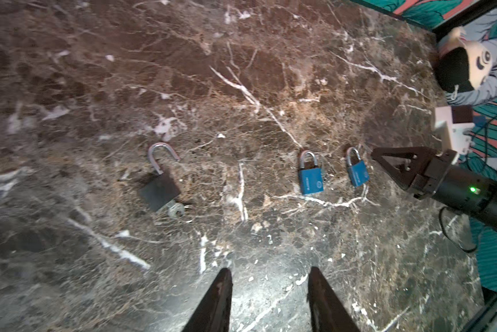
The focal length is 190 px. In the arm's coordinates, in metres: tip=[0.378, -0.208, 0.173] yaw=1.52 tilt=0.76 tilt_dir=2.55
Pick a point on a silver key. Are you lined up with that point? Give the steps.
Silver key: pixel (176, 209)
Going straight down, the gripper lands at: (210, 234)
Offset right in the image ≈ -0.038 m
Offset up in the image ≈ 0.028 m
Image right, in the arm's axes = (cos(yaw), sin(yaw)) = (cos(1.52), sin(1.52)) = (0.051, 0.999)
Image up, in the arm's axes = (-sin(yaw), cos(yaw)) = (-0.999, 0.051)
Move = offset right × image right + offset up × image up = -0.038 × (0.051, 0.999) + 0.028 × (-0.999, 0.051) = (-0.030, -0.037) m
Goal = tip + move = (0.378, -0.208) + (-0.030, -0.037) = (0.348, -0.245) m
Distance to move = √((-0.030)² + (-0.037)²) = 0.048 m
Lined up (within 0.02 m)? 0.048 ≥ 0.02, so no
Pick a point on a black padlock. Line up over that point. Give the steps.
Black padlock: pixel (160, 192)
Going straight down, the gripper lands at: (210, 234)
Offset right in the image ≈ -0.055 m
Offset up in the image ≈ 0.045 m
Image right, in the arm's axes = (cos(yaw), sin(yaw)) = (cos(1.52), sin(1.52)) = (0.051, 0.999)
Image up, in the arm's axes = (-sin(yaw), cos(yaw)) = (-0.999, 0.051)
Move = offset right × image right + offset up × image up = -0.055 × (0.051, 0.999) + 0.045 × (-0.999, 0.051) = (-0.048, -0.053) m
Goal = tip + move = (0.378, -0.208) + (-0.048, -0.053) = (0.330, -0.261) m
Distance to move = √((-0.048)² + (-0.053)²) = 0.072 m
Lined up already (within 0.02 m)? 0.072 ≥ 0.02, so no
